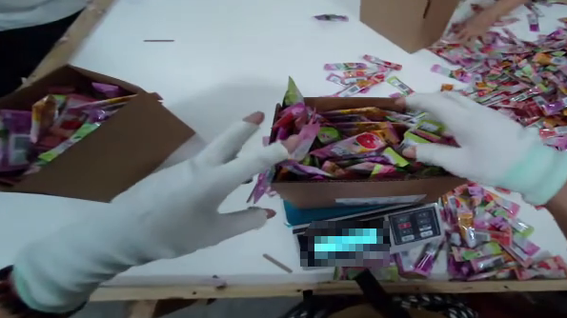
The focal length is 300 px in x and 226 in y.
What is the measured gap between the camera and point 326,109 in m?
0.392

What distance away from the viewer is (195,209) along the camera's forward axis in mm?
247

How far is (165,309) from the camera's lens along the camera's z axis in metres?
0.692

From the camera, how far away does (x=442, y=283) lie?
21.01 inches

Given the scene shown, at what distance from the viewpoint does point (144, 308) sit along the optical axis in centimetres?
67.8

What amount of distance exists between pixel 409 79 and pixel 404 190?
0.515 meters

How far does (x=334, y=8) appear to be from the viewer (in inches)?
34.25

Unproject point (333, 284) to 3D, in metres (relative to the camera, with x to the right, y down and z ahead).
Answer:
(0.094, 0.302, 0.588)

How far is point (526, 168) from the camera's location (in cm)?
17.9

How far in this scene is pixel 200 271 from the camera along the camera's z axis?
2.275 ft

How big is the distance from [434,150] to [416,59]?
2.303ft

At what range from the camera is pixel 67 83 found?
2.052 ft

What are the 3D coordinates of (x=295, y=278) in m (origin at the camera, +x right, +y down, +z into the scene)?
(0.028, 0.289, 0.616)

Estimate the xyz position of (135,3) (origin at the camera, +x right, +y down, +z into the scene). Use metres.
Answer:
(-0.413, -0.603, 1.004)
